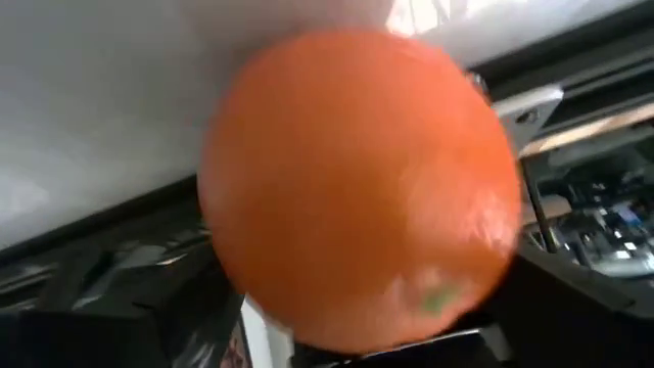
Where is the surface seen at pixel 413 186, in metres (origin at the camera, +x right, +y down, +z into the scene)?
(0.016, 0.000, 0.066)

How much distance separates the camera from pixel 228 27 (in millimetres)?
100

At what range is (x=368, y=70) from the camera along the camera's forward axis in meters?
0.069

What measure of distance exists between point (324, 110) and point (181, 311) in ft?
0.176

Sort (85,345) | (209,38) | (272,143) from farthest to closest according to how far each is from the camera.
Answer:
(209,38) → (272,143) → (85,345)

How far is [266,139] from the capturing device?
7.0 centimetres

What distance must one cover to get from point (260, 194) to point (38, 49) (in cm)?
8.4

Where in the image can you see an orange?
(357, 184)

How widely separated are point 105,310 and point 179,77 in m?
0.084

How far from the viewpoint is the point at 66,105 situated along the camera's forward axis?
11.7 cm

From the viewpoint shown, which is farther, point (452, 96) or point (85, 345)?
point (452, 96)

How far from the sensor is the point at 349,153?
2.58 inches

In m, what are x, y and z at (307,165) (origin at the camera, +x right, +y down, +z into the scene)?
(-0.005, -0.004, 0.067)

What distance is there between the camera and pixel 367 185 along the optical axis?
0.214ft

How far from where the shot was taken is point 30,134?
0.417 ft

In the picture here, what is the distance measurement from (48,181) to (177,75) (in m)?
0.096

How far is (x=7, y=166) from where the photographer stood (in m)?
0.142
